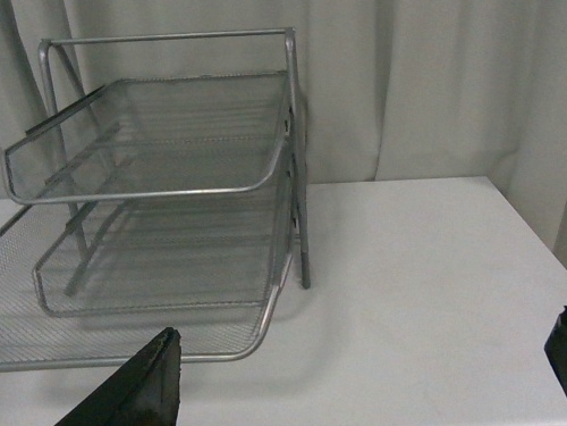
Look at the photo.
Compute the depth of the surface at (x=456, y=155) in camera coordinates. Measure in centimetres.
about 72.3 centimetres
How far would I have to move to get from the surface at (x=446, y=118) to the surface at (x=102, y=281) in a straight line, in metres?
about 0.536 metres
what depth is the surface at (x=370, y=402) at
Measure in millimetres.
about 381 millimetres
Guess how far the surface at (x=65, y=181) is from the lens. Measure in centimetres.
about 52.7 centimetres
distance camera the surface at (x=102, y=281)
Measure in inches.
about 21.9 inches
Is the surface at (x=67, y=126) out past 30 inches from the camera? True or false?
false
